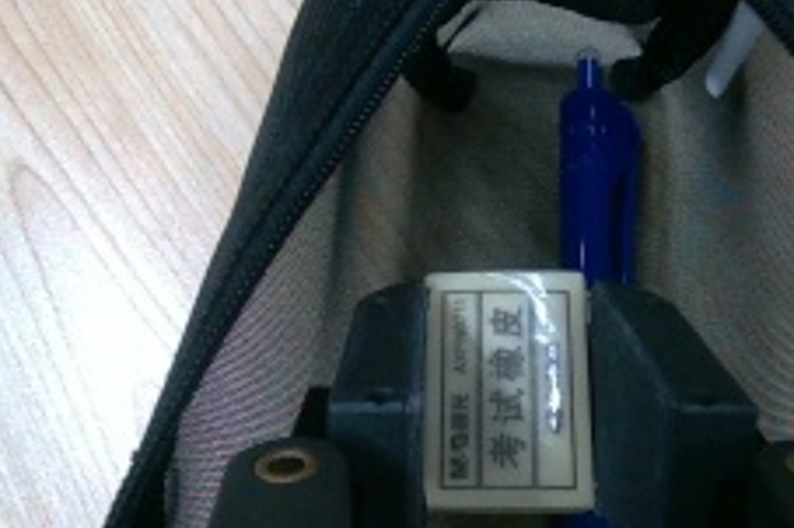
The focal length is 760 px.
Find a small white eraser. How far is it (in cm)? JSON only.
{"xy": [508, 445], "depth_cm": 9.5}
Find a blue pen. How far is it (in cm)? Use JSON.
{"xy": [599, 131], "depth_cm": 15.7}
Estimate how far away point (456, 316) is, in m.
0.100
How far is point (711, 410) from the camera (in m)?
0.072
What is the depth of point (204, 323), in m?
0.073
